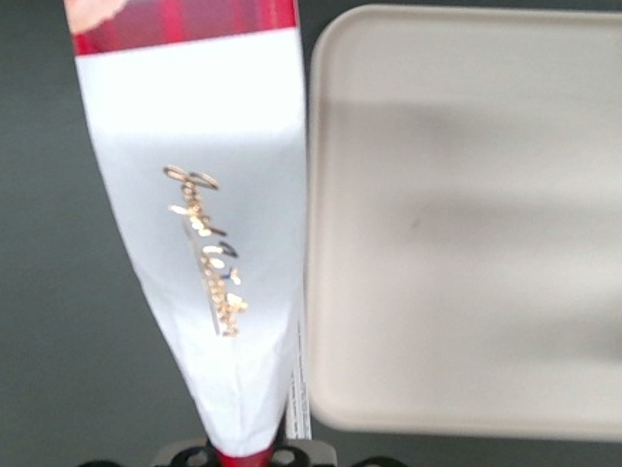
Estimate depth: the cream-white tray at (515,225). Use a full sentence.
The depth of the cream-white tray at (515,225) is 35 cm.

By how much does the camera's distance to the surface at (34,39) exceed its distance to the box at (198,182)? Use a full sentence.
The extra depth of the surface at (34,39) over the box at (198,182) is 23 cm.

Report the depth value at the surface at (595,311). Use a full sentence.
The camera sees the surface at (595,311) at a depth of 36 cm.

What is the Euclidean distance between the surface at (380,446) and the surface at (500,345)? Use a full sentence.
The Euclidean distance from the surface at (380,446) to the surface at (500,345) measures 10 cm.

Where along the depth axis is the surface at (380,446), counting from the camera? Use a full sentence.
The distance from the camera to the surface at (380,446) is 38 cm.

